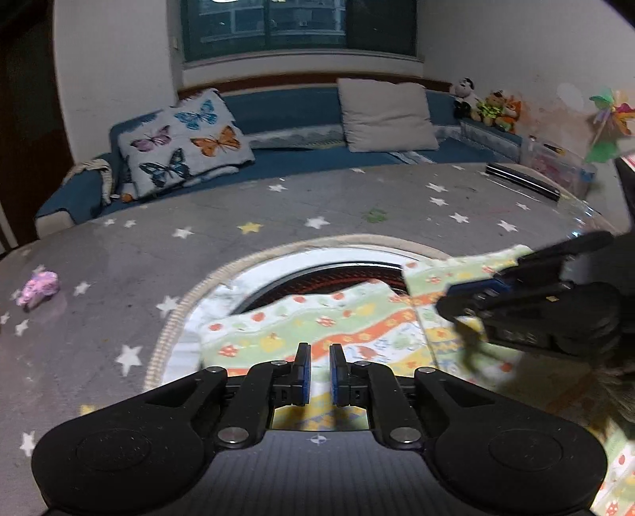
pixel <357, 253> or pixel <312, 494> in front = Pixel <312, 494>
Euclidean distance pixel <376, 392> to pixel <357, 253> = 206 millimetres
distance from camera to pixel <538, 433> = 49 millimetres
